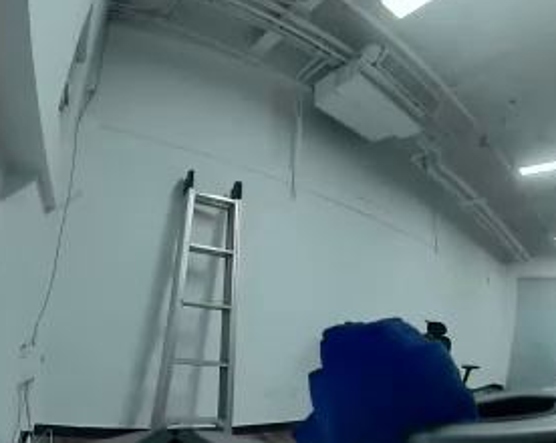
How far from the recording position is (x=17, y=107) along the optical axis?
52.8cm

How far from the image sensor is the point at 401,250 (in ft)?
11.32

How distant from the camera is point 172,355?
151.1cm

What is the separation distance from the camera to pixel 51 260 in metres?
1.40

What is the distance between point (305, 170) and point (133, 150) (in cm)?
144.3

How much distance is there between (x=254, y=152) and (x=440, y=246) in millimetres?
2908

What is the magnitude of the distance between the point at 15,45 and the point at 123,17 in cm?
186.3

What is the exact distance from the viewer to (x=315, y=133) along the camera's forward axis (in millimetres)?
2873

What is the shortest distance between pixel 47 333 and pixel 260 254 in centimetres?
158.5

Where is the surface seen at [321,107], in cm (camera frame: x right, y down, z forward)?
(38.9, -95.8, 266.1)

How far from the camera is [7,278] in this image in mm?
761

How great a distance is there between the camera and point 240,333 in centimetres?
209.8

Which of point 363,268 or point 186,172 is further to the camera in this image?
point 363,268

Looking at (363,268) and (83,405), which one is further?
(363,268)

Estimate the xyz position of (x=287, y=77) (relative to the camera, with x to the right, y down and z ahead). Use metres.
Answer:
(0.119, -1.196, 2.555)

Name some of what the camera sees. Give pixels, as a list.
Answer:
- cloth [379,393]

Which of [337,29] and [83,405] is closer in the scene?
[83,405]

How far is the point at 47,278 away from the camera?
1361 millimetres
